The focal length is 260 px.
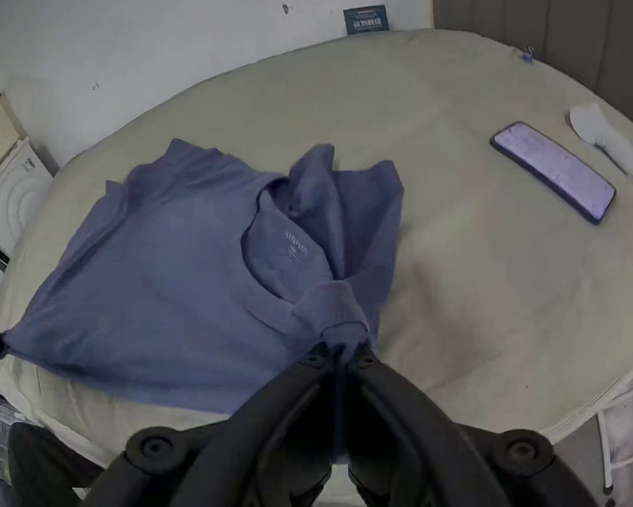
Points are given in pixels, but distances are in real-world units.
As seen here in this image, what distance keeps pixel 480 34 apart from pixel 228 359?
0.905m

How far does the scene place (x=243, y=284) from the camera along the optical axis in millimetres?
198

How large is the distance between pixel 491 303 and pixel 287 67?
0.752 m

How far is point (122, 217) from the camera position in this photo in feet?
0.964

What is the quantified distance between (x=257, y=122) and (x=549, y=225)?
43.8 centimetres

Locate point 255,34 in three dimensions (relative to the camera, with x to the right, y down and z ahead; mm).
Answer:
(-273, -861, 768)

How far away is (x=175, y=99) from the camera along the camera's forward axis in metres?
0.825

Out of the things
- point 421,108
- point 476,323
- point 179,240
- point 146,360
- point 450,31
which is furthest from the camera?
point 450,31

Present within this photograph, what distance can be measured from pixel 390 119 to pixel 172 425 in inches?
16.04

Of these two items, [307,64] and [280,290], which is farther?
[307,64]

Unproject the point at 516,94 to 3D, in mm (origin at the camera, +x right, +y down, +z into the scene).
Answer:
(314, -251, 270)

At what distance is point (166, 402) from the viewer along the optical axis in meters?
0.163

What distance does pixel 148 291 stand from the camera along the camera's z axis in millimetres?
219

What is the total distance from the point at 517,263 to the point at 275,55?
111.9cm

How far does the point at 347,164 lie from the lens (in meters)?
0.271

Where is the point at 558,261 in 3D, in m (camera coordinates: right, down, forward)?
(0.200, 0.011, 0.151)

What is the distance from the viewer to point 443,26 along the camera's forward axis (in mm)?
606

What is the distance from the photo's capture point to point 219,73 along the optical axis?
875mm

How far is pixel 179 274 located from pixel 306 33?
3.477 feet

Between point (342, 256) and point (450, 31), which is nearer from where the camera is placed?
point (342, 256)

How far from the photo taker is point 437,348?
0.154 metres

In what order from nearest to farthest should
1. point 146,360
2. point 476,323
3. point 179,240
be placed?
point 476,323
point 146,360
point 179,240

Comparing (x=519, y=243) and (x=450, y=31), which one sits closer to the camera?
(x=519, y=243)
